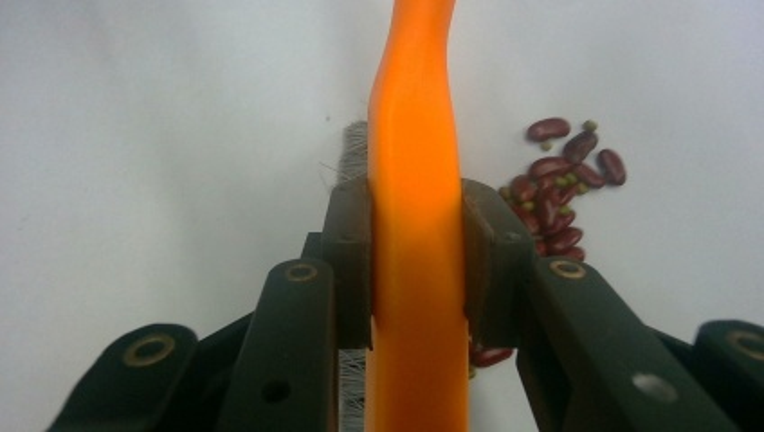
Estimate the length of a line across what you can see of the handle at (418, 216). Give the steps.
Physical size: about 2.0 cm
Endpoints: (373, 216), (460, 216)
Size in pixels = 460 - 373 = 87 px
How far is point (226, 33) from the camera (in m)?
0.183
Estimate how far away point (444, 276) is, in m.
0.088
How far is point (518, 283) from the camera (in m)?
0.075
